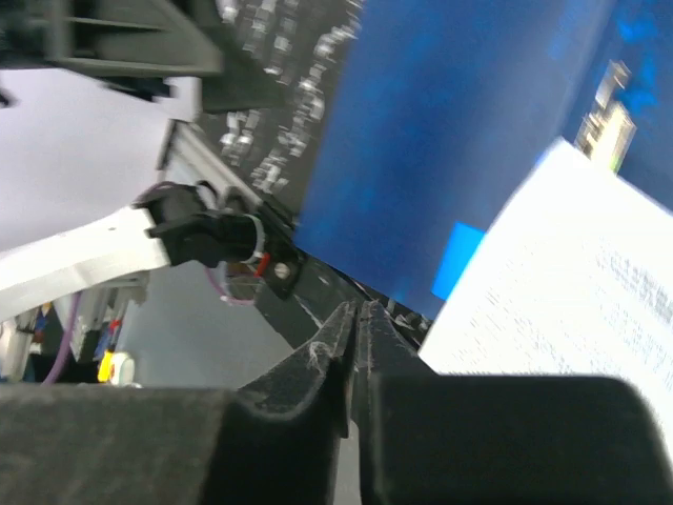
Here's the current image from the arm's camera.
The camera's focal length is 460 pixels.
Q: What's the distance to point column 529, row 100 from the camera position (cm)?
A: ~37.0 cm
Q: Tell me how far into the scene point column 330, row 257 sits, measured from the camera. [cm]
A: ~53.1 cm
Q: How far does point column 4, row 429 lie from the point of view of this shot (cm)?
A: ~3.3 cm
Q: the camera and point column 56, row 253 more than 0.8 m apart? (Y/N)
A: N
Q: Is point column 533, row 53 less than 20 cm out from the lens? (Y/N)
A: N
